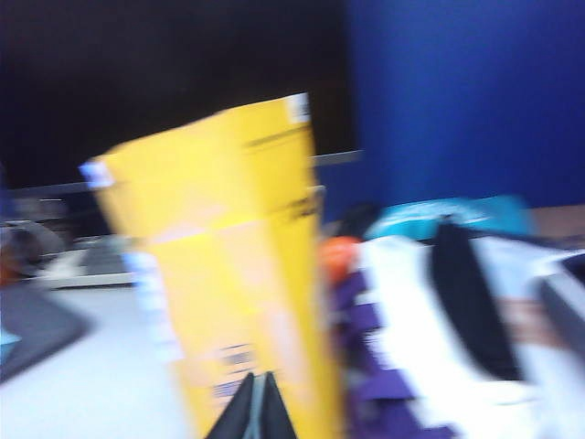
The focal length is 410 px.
Looking through the camera, the spot at pixel (21,411) is about 45 centimetres away.
The distance between the lens and the spot at pixel (392,352) is 36 centimetres.
As the crow flies, the spot at pixel (456,36) to the spot at pixel (392,352) is 49 centimetres.
The distance from the camera to the spot at pixel (456,36) is 62 centimetres.
The camera is separated from the spot at pixel (368,130) by 70 centimetres.
From the spot at pixel (21,411) to the spot at pixel (471,41) it is 75 centimetres.
